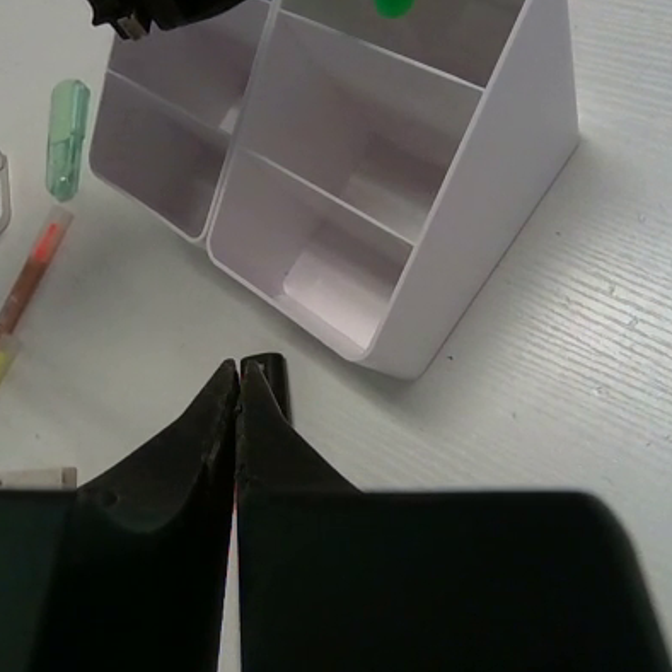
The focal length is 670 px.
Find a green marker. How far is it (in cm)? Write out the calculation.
Pixel: (69, 111)
Opposite edges: (62, 200), (71, 81)
Span in the image = sqrt((71 - 62)^2 + (200 - 81)^2) = 119 px
Actual span ≈ 8.5 cm
Distance = focal length * actual span / span in the image = 670 * 8.5 / 119 = 47.9 cm
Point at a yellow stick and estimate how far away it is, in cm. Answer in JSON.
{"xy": [7, 347], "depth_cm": 44.4}
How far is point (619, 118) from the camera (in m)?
0.297
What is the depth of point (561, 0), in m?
0.208
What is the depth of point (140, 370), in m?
0.391
